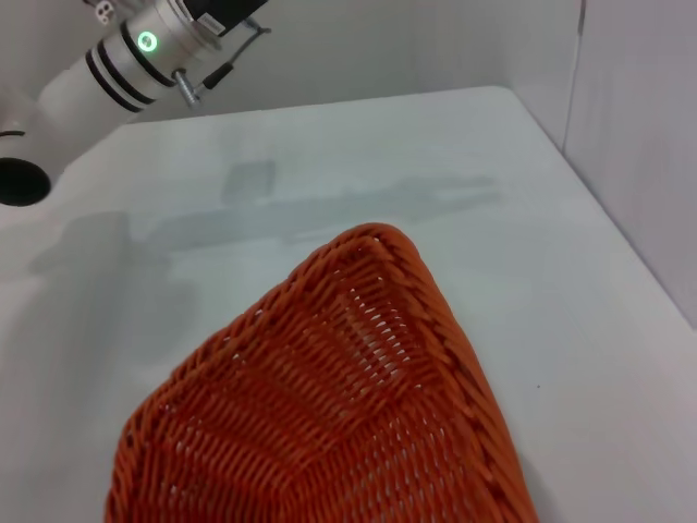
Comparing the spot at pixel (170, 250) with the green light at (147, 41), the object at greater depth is the spot at pixel (170, 250).
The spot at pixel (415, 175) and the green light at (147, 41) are 31.0 cm apart.
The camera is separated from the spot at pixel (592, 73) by 58.4 cm.
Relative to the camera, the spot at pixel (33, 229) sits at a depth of 64.2 cm.
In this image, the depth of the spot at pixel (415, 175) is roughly 68.1 cm.
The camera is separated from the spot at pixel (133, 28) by 45.5 cm.
